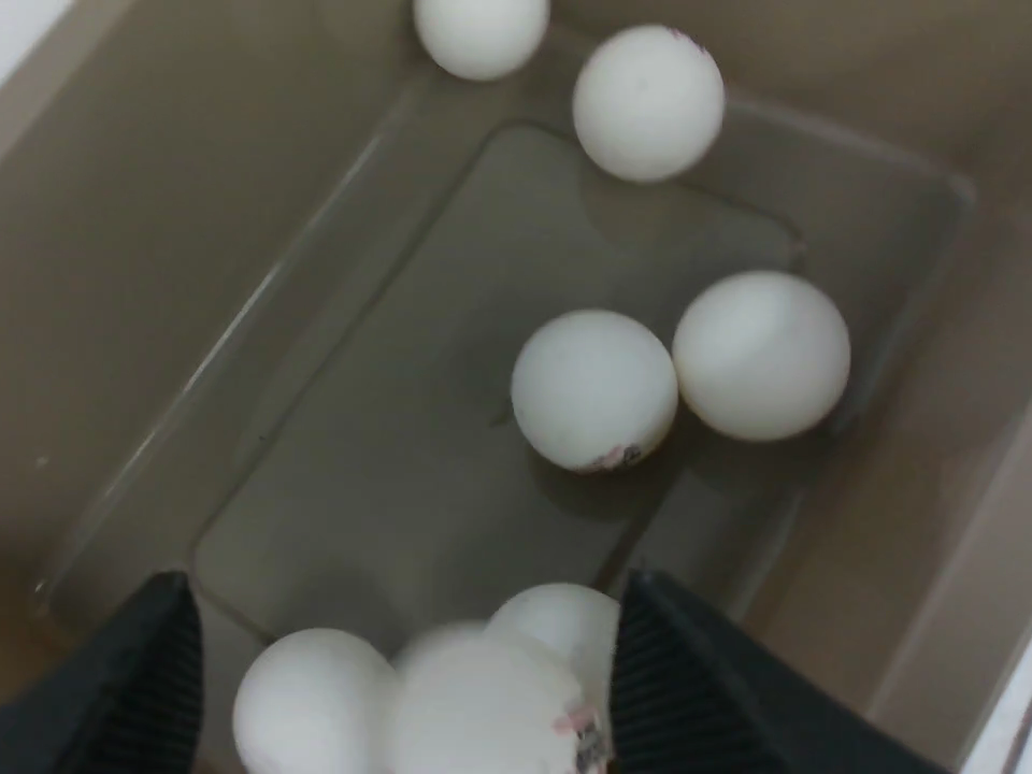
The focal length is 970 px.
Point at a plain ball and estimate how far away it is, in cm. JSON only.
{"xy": [762, 342], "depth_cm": 24.0}
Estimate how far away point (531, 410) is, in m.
0.253
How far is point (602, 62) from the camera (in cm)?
28.0
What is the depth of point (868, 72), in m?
0.278
